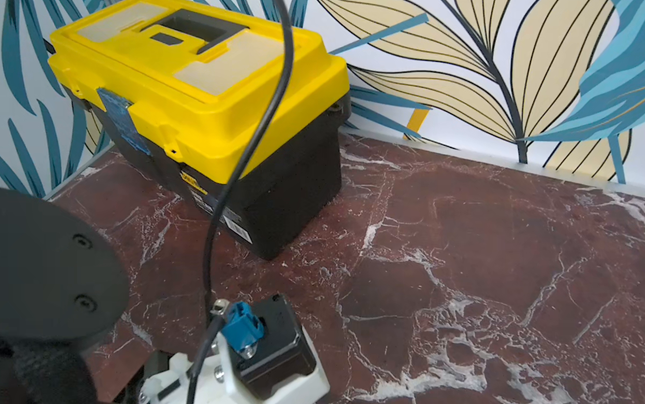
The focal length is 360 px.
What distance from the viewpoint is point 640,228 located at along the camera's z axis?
1.229 feet

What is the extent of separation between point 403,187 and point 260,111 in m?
0.221

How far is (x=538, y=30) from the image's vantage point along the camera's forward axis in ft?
1.315

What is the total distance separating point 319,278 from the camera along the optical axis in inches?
15.18

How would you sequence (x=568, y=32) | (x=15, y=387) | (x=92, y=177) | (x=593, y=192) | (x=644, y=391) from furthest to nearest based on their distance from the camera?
(x=92, y=177) > (x=593, y=192) > (x=568, y=32) > (x=644, y=391) > (x=15, y=387)

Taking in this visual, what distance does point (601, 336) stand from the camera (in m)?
0.305

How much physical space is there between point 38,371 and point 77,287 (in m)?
0.024

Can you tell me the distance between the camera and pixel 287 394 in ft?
0.506

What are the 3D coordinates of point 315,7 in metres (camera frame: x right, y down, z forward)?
(-0.009, -0.236, 0.505)

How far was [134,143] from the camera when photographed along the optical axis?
41.3 cm

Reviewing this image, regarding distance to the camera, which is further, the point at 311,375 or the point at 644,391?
the point at 644,391

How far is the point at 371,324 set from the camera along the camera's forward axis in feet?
1.120

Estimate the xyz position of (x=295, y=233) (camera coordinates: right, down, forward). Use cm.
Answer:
(-3.2, 3.6, 41.8)

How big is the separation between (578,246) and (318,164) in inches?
11.17

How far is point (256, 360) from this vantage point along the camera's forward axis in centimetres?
14.3

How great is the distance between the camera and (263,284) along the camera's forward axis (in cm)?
38.9

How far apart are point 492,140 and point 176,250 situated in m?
0.430

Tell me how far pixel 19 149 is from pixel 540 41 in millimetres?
728

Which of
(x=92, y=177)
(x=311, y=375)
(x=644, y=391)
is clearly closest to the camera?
(x=311, y=375)

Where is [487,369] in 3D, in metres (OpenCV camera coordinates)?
(0.142, 0.135, 0.299)

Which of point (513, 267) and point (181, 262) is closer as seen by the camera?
point (513, 267)

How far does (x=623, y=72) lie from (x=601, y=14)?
0.204 ft

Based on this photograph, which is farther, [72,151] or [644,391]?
[72,151]
